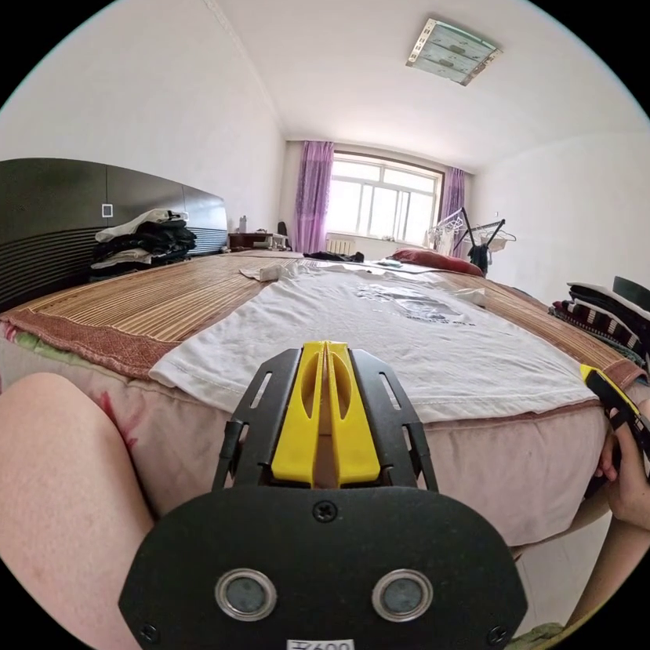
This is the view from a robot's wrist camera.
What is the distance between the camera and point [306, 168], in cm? 359.4 centimeters
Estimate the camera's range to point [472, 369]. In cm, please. 22.6 centimeters
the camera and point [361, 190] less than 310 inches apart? yes
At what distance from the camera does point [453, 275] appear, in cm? 111.7 centimeters
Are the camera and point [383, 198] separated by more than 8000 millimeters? no
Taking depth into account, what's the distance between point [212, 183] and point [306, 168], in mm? 2434 millimeters
